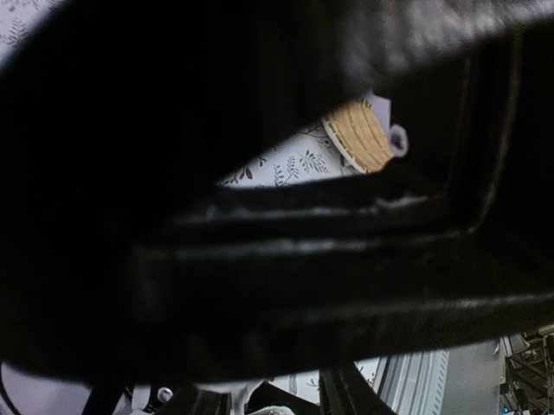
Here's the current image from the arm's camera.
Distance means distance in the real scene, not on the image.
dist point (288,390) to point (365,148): 14 inches
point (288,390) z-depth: 8 inches
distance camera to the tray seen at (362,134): 18 inches
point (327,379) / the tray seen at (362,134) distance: 17 inches
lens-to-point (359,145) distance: 17 inches
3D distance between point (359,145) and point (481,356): 21 inches
